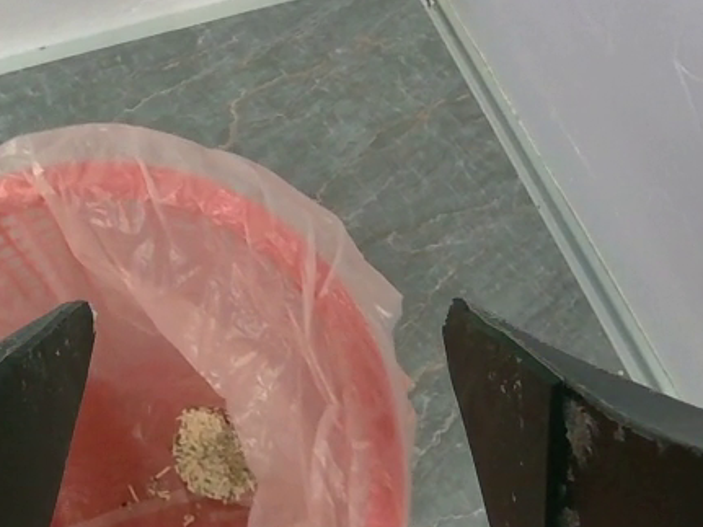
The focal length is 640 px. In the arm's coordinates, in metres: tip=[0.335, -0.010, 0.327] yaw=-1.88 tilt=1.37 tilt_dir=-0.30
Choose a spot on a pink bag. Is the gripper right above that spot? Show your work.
Pink bag: at (235, 299)
Where the gripper would land: (284, 435)
Offset right in the picture ~ -0.021 m
Offset up in the picture ~ 0.059 m
Picture right, in the arm's axes = (cos(yaw), sin(yaw)) = (cos(-1.88), sin(-1.88)) = (-0.304, -0.953)
Picture up, in the arm's axes = (-sin(yaw), cos(yaw)) = (0.953, -0.304)
Move = offset right * picture right + offset up * picture up = -0.021 * (-0.304, -0.953) + 0.059 * (0.953, -0.304) = (0.063, 0.002) m
New position = tip + move = (0.335, -0.010) + (0.063, 0.002) = (0.398, -0.008) m
Distance to move = sqrt(0.063**2 + 0.002**2) = 0.063 m
Lined up (within 0.02 m)? 0.063 >= 0.02, so no
